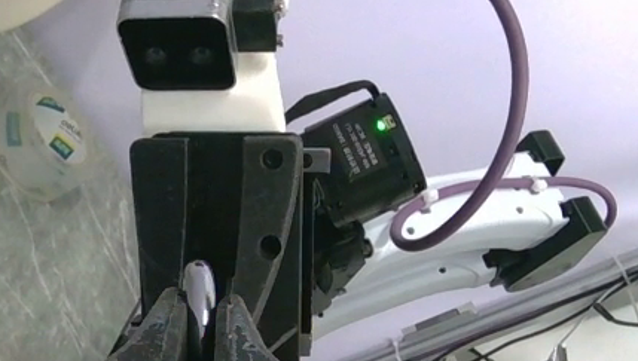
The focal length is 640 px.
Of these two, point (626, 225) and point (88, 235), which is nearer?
point (88, 235)

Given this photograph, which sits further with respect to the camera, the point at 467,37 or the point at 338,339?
the point at 338,339

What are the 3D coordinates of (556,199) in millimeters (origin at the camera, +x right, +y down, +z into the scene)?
(171, 15, 493)

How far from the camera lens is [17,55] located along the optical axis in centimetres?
67.0

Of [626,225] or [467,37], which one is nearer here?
[467,37]

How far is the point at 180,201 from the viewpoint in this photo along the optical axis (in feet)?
0.773

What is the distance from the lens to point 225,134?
24.9 centimetres

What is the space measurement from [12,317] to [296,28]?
0.468 meters

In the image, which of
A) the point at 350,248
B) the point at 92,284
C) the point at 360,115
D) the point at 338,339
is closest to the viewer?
the point at 360,115

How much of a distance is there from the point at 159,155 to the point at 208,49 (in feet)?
0.145

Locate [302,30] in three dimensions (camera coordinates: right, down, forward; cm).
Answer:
(-2.2, -17.6, 77.6)

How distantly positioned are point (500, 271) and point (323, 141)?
279 mm

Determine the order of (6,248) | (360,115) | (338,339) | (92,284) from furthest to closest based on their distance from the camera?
(338,339), (92,284), (6,248), (360,115)

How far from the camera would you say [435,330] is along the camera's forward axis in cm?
89.3

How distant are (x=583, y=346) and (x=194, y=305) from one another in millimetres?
1054

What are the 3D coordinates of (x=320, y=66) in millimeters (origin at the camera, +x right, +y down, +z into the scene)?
(-1, -136, 790)

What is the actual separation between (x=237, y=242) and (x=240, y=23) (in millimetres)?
82

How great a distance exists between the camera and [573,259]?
530 millimetres

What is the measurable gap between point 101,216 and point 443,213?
1.281 ft

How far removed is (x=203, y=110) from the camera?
264 millimetres

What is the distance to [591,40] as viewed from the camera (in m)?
0.775

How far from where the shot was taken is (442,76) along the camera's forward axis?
2.604 ft

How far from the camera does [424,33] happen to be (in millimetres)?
778
